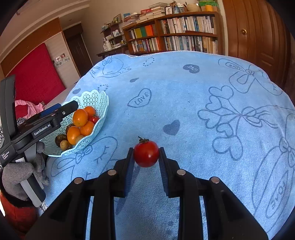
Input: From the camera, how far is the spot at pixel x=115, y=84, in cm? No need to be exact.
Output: 40 cm
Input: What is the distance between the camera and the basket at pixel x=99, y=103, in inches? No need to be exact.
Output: 11 in
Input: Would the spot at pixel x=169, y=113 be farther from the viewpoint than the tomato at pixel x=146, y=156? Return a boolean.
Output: true
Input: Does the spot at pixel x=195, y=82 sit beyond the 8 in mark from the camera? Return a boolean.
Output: true
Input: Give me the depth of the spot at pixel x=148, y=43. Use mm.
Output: 1521 mm
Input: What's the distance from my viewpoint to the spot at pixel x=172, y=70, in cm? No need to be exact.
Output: 37 cm
